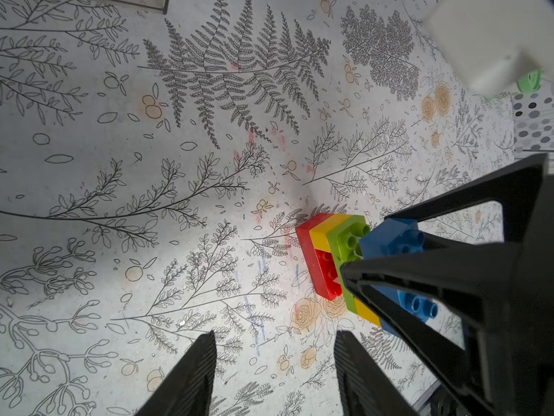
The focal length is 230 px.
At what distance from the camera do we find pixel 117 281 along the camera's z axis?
13.6 centimetres

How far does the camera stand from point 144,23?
0.140 meters

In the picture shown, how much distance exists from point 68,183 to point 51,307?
62 millimetres

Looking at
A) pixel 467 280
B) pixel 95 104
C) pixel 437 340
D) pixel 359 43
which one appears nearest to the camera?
pixel 467 280

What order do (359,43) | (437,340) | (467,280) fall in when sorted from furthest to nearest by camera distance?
1. (359,43)
2. (437,340)
3. (467,280)

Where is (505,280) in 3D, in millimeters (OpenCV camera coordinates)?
(62, 18, 64)

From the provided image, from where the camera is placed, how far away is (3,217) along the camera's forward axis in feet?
0.364

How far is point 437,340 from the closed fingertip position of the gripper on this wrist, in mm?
73

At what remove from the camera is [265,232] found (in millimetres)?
187

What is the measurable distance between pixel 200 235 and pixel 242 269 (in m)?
0.041

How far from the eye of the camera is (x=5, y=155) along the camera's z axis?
0.111m

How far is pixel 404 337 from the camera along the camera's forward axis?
0.359 feet

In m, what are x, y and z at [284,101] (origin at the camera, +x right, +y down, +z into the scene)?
(0.006, -0.082, 0.192)

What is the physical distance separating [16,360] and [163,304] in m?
0.070

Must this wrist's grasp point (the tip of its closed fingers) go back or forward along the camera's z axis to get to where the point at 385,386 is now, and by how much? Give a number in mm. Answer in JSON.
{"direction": "back", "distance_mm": 29}

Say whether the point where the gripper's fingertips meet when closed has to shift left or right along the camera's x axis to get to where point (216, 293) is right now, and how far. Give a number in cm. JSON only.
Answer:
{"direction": "left", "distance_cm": 4.2}

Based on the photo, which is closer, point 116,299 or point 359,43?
point 116,299

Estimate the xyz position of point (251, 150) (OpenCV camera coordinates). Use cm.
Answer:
(-1.9, -4.1, 17.9)

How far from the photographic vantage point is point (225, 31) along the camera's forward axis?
165 millimetres

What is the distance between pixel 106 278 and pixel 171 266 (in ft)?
0.114

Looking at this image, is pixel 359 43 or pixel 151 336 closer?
pixel 151 336

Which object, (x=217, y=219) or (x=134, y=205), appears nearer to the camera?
(x=134, y=205)

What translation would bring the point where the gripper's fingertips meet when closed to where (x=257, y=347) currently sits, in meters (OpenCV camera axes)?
(-0.013, 0.053, 0.091)

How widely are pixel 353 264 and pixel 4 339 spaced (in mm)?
179

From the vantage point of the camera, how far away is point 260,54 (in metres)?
0.180

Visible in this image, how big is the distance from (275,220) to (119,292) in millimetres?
113

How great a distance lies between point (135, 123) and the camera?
13.9 centimetres
